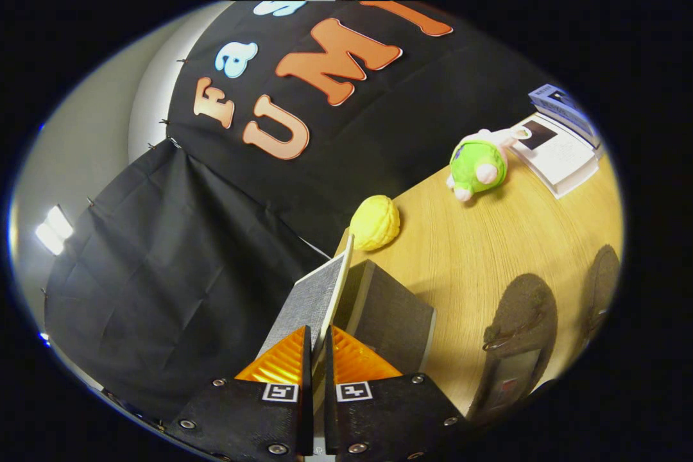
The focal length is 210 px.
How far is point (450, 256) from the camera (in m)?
0.336
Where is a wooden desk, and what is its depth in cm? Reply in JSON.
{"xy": [480, 244], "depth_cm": 28.6}
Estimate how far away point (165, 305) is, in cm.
74.7
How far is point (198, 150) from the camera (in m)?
1.087
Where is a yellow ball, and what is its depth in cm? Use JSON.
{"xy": [375, 222], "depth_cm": 51.6}
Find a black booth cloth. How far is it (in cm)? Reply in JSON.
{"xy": [171, 269], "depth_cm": 83.8}
